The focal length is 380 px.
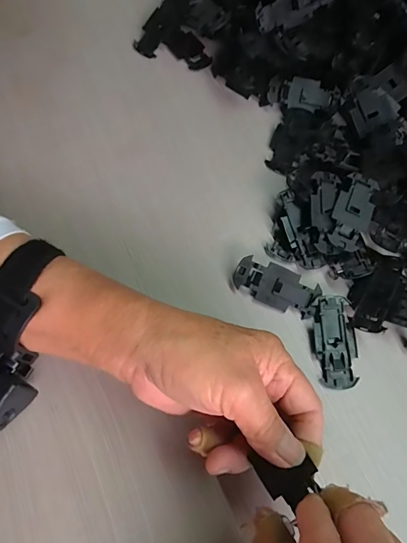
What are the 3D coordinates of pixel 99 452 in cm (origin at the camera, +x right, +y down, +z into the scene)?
(-6.7, 11.7, 24.3)

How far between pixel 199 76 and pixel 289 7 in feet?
0.305

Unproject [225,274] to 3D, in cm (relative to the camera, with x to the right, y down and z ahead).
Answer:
(1.7, 0.2, 29.0)

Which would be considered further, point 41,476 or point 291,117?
point 291,117

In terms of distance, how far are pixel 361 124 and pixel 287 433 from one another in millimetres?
244

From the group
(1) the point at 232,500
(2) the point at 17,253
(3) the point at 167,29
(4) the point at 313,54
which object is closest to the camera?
(2) the point at 17,253

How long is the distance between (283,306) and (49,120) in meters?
0.254

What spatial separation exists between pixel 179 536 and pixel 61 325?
0.493 ft

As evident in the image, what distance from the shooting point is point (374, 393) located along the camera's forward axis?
0.863 ft

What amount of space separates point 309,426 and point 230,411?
0.053m

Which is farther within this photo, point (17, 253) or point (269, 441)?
point (17, 253)

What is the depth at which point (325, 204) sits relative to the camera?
28.9 centimetres

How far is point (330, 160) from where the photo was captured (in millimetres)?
305

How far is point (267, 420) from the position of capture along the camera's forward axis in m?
0.193

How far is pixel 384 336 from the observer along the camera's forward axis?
0.277 m

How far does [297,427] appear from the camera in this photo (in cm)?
21.1

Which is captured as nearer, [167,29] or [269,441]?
[269,441]

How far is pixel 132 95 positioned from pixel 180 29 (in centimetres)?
9.3

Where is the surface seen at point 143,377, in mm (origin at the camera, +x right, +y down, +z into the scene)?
(-32, 57, 202)

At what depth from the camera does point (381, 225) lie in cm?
29.7

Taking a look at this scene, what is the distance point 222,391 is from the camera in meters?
0.183

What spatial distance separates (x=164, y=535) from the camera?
0.762ft

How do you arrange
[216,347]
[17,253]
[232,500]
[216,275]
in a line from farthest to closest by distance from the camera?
[216,275] > [232,500] > [17,253] > [216,347]
